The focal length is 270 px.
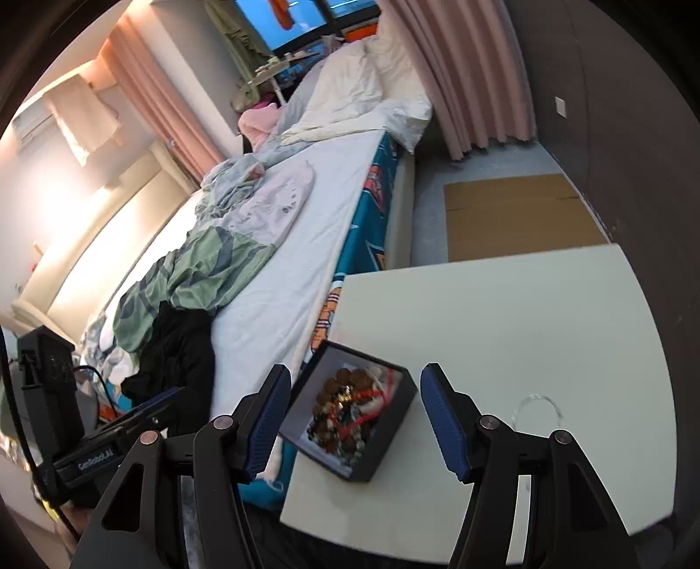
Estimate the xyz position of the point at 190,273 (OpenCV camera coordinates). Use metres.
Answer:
(-0.381, -0.064, 0.545)

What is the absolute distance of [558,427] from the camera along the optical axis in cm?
18.2

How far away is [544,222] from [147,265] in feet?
6.94

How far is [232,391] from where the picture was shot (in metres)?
0.38

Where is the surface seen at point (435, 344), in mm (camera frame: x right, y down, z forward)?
(95, 50, 301)

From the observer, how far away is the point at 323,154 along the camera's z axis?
932 mm

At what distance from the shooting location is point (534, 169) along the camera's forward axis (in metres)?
1.07

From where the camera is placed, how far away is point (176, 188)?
74.89 inches

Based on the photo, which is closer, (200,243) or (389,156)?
(200,243)

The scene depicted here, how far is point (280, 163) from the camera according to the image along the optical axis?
3.716 ft

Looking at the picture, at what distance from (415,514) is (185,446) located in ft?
0.75

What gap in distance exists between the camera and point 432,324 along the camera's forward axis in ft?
1.05

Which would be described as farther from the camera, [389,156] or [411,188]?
[411,188]

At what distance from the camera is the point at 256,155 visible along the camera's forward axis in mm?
1253

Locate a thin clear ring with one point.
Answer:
(537,407)

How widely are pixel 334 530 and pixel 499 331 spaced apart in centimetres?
28.3

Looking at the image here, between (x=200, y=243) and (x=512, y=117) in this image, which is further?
(x=512, y=117)

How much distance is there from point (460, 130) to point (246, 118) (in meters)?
1.37
